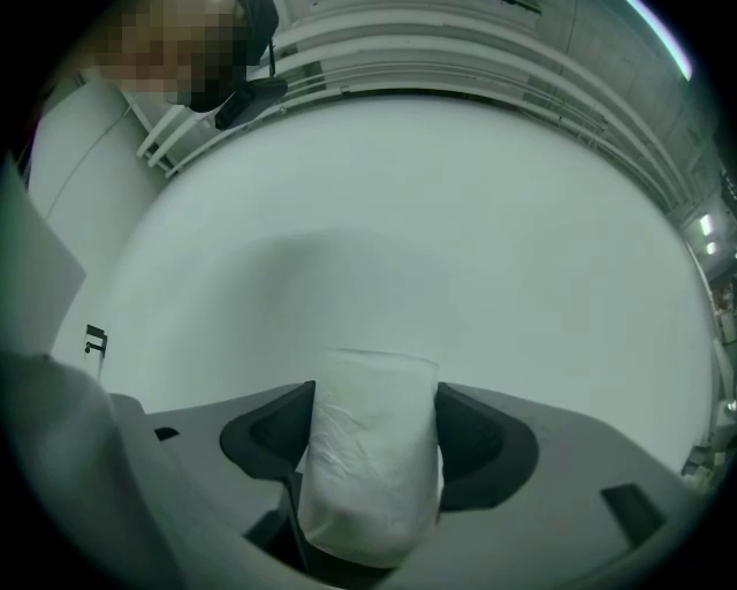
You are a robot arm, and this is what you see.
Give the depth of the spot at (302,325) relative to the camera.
18.2 cm
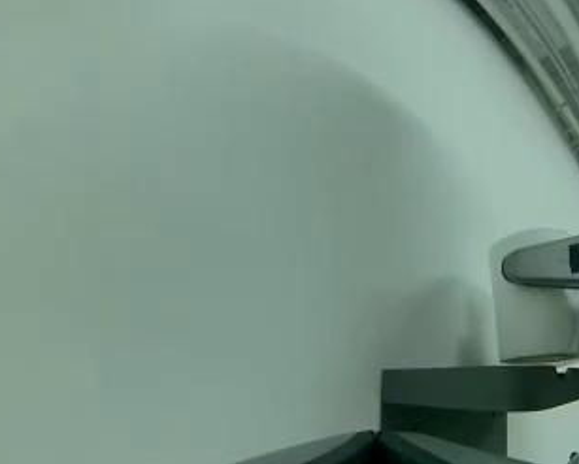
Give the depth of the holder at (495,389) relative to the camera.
10.1 cm
